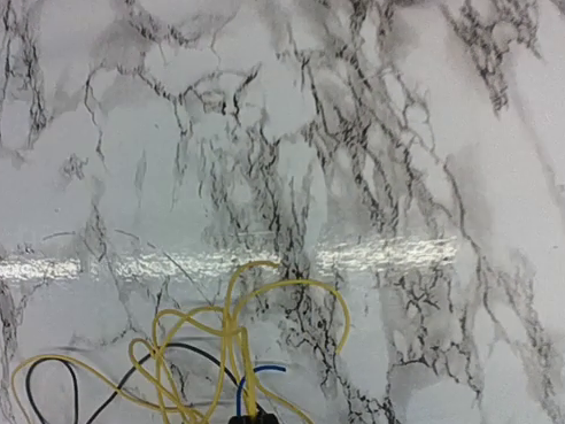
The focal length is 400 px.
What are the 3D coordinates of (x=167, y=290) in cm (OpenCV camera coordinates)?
(-5.8, 3.9, 18.9)

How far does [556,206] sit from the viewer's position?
186mm

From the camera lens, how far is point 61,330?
18.9cm

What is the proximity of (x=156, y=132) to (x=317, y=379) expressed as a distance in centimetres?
15.1

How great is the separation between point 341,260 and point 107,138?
0.458 feet

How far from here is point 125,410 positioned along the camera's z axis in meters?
0.183

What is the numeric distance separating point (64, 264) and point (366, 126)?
0.580 ft

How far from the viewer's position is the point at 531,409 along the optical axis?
174mm

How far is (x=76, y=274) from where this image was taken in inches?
7.56

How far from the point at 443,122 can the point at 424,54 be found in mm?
40

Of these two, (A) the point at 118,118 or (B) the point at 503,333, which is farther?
(A) the point at 118,118

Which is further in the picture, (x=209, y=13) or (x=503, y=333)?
(x=209, y=13)

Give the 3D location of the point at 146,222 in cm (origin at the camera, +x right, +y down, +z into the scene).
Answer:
(-6.9, 0.5, 19.4)

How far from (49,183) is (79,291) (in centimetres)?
6.5

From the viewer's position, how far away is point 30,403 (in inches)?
7.27

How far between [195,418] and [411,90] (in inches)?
8.07

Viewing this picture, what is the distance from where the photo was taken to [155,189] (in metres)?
0.195

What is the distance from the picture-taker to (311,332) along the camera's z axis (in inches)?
7.27

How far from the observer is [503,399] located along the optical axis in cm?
17.6

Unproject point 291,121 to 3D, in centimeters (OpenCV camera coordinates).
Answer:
(0.5, -4.6, 19.6)
